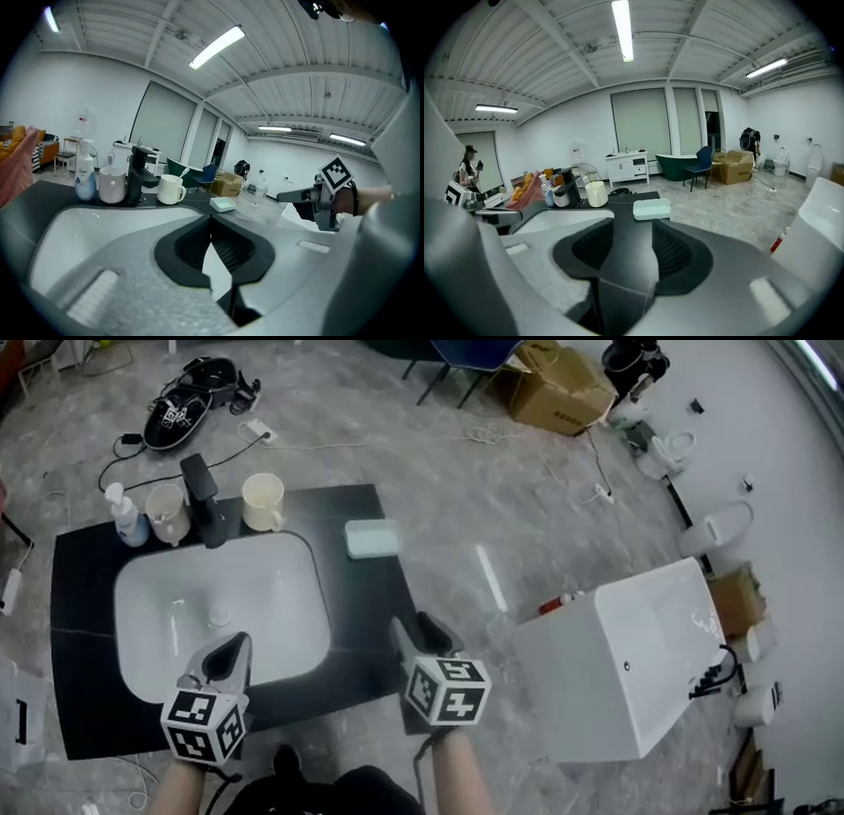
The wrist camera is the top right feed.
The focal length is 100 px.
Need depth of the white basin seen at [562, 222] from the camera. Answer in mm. Around 333 mm.
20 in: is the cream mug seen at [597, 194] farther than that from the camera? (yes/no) No.
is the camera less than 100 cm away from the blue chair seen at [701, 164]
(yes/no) No.
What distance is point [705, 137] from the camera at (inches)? Around 106.4 in.
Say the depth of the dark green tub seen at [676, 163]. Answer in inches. Around 85.3 in.
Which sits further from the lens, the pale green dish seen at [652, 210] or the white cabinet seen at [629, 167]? The white cabinet.
